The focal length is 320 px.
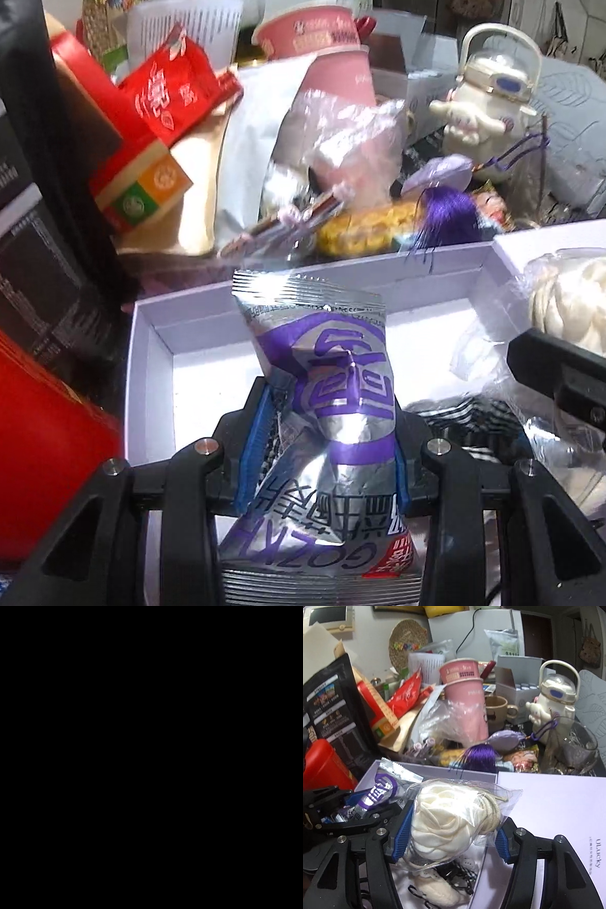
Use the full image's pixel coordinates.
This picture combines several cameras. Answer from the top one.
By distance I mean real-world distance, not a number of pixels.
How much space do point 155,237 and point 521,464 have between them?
0.641 feet

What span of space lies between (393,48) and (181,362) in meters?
0.370

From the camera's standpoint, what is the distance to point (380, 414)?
8.3cm

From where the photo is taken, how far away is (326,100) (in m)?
0.159

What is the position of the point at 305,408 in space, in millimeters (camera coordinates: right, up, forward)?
(0, -31, 91)

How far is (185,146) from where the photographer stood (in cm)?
19.7

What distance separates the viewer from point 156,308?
15.9cm

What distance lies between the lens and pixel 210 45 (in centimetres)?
21.4

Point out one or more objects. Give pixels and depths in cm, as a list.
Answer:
- crinkly foil snack packet (325, 368): 9.4 cm

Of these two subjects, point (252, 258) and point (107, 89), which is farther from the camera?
point (252, 258)

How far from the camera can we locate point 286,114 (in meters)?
0.172

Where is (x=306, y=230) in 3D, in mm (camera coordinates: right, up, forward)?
(2, 40, 172)

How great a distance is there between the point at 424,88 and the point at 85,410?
44.9 cm

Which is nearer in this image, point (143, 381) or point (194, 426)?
point (143, 381)

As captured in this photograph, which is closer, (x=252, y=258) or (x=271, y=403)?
(x=271, y=403)

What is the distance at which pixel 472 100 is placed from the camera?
0.814 ft

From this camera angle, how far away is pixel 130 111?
11.4cm

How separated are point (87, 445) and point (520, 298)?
0.179m
